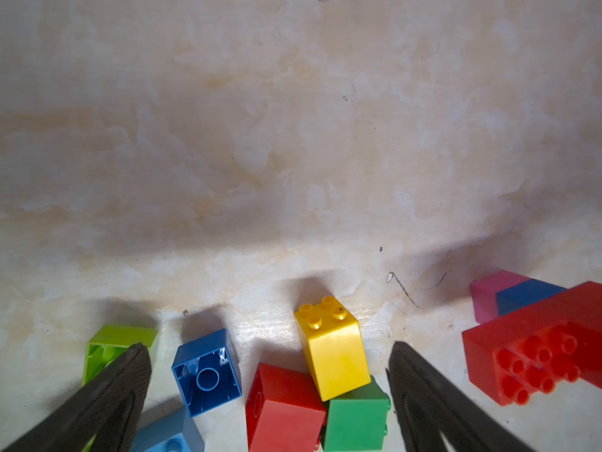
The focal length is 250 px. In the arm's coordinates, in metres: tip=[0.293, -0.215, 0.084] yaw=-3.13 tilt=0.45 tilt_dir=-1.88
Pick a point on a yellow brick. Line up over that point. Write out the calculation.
Yellow brick: at (331, 348)
Going straight down, the gripper lands at: (248, 293)
Error right in the image ≈ 0.046 m
Error up in the image ≈ -0.023 m
Image right, in the arm's axes = (cos(yaw), sin(yaw)) = (cos(-3.13), sin(-3.13)) = (-1.000, -0.012)
Image up, in the arm's axes = (-sin(yaw), cos(yaw)) = (0.012, -1.000)
Move = error right × image right + error up × image up = 0.046 × (-1.000, -0.012) + (-0.023) × (0.012, -1.000) = (-0.046, 0.022) m
Goal = tip + move = (0.293, -0.215) + (-0.046, 0.022) = (0.247, -0.193) m
Length of the move = √((-0.046)² + 0.022²) = 0.051 m
Lined up before moving (within 0.02 m)? 0.051 ≥ 0.02, so no
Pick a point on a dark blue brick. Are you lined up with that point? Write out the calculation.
Dark blue brick: at (206, 371)
Going straight down, the gripper lands at: (248, 293)
Error right in the image ≈ -0.026 m
Error up in the image ≈ -0.037 m
Image right, in the arm's axes = (cos(yaw), sin(yaw)) = (cos(-3.13), sin(-3.13)) = (-1.000, -0.012)
Image up, in the arm's axes = (-sin(yaw), cos(yaw)) = (0.012, -1.000)
Move = error right × image right + error up × image up = -0.026 × (-1.000, -0.012) + (-0.037) × (0.012, -1.000) = (0.026, 0.037) m
Goal = tip + move = (0.293, -0.215) + (0.026, 0.037) = (0.319, -0.178) m
Length of the move = √(0.026² + 0.037²) = 0.045 m
Lined up (within 0.02 m)? 0.045 ≥ 0.02, so no
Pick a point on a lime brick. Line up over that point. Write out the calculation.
Lime brick: at (119, 338)
Going straight down, the gripper lands at: (248, 293)
Error right in the image ≈ -0.073 m
Error up in the image ≈ -0.014 m
Image right, in the arm's axes = (cos(yaw), sin(yaw)) = (cos(-3.13), sin(-3.13)) = (-1.000, -0.012)
Image up, in the arm's axes = (-sin(yaw), cos(yaw)) = (0.012, -1.000)
Move = error right × image right + error up × image up = -0.073 × (-1.000, -0.012) + (-0.014) × (0.012, -1.000) = (0.073, 0.015) m
Goal = tip + move = (0.293, -0.215) + (0.073, 0.015) = (0.366, -0.200) m
Length of the move = √(0.073² + 0.015²) = 0.075 m
Lined up before moving (within 0.02 m)? 0.075 ≥ 0.02, so no
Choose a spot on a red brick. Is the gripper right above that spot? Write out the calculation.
Red brick: at (282, 406)
Going straight down, the gripper lands at: (248, 293)
Error right in the image ≈ 0.016 m
Error up in the image ≈ -0.052 m
Image right, in the arm's axes = (cos(yaw), sin(yaw)) = (cos(-3.13), sin(-3.13)) = (-1.000, -0.012)
Image up, in the arm's axes = (-sin(yaw), cos(yaw)) = (0.012, -1.000)
Move = error right × image right + error up × image up = 0.016 × (-1.000, -0.012) + (-0.052) × (0.012, -1.000) = (-0.017, 0.052) m
Goal = tip + move = (0.293, -0.215) + (-0.017, 0.052) = (0.276, -0.163) m
Length of the move = √((-0.017)² + 0.052²) = 0.055 m
Lined up (within 0.02 m)? 0.055 ≥ 0.02, so no
